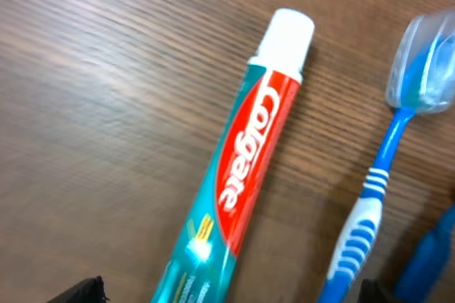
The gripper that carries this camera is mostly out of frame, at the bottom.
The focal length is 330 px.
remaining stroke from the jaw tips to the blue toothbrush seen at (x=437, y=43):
0.055 metres
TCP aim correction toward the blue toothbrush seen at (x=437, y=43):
right: 0.074 metres, up: 0.066 metres
